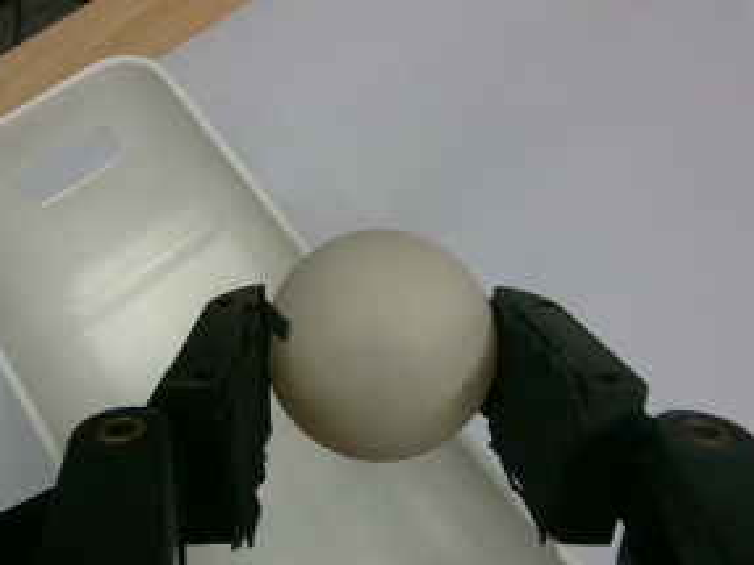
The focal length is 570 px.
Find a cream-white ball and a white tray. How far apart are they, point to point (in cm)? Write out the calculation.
Cream-white ball: pixel (382, 363), depth ≈ 8.9 cm
White tray: pixel (98, 216), depth ≈ 25.8 cm
Difference across the image ≈ 12.3 cm
Depth difference = 25.8 - 8.9 = 16.9 cm
Distance = √(difference across the image² + depth difference²) = √(12.3² + 16.9²) = 20.9 cm
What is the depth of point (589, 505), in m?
0.08
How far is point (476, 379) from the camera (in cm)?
9.4
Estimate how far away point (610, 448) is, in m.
0.07
